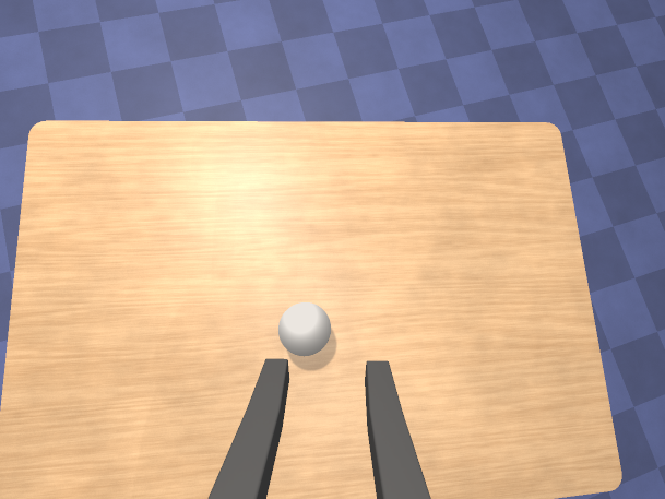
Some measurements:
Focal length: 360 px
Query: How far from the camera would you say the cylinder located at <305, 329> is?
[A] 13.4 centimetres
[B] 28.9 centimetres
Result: B
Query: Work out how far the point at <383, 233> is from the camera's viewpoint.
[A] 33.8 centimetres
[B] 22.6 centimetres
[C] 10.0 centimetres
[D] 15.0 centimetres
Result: A
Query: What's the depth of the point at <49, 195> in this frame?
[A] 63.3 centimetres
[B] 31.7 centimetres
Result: B
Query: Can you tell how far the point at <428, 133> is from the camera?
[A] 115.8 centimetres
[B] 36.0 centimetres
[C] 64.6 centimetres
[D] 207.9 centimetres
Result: B
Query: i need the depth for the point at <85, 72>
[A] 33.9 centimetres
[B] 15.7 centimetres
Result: A
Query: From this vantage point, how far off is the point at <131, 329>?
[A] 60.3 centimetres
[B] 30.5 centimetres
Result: B
